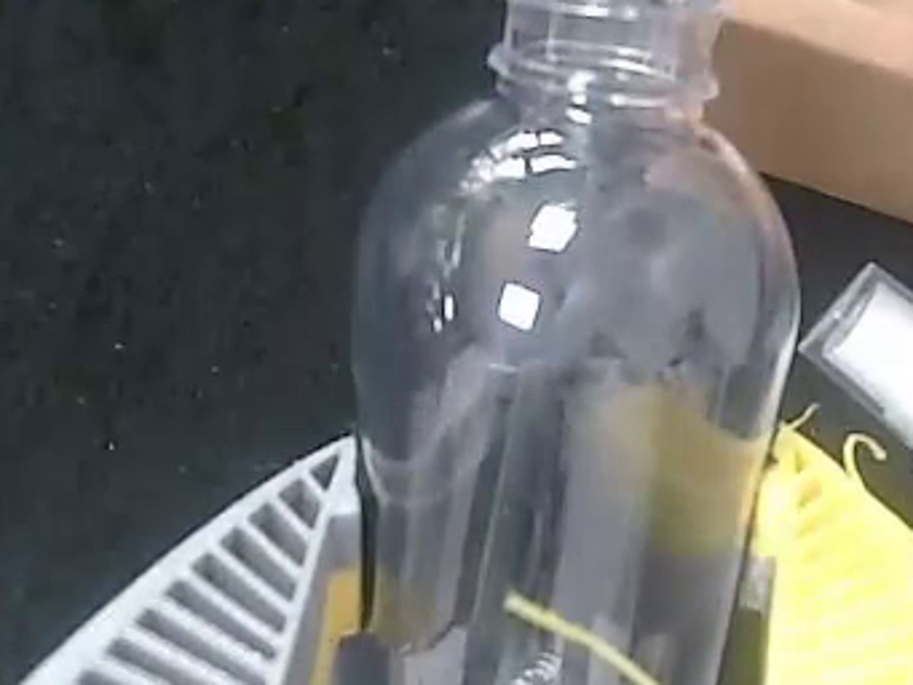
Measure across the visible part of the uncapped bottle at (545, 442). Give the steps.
Actual size ≈ 4.0 cm
Endpoints: (356, 441), (771, 445)
Size in pixels = √((771 - 356)² + (445 - 441)²) = 415 px
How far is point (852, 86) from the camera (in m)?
0.155
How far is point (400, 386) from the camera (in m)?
0.112
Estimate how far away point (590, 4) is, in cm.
10.6
